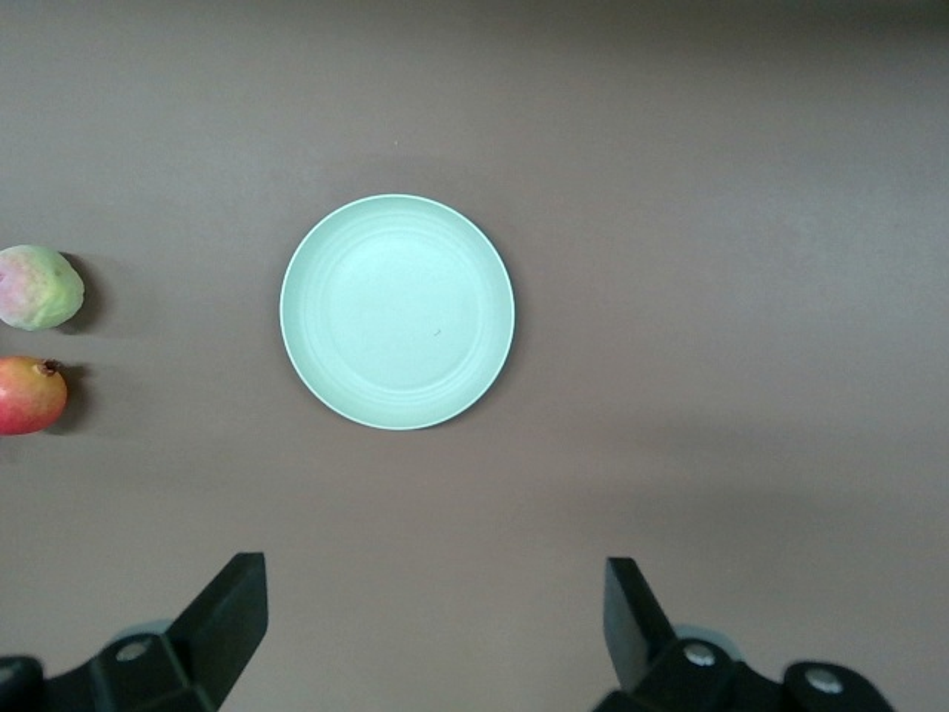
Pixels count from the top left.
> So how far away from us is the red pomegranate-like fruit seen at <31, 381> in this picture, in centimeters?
54.4 cm
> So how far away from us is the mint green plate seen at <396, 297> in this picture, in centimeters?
57.3 cm
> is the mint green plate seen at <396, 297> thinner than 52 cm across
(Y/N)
Y
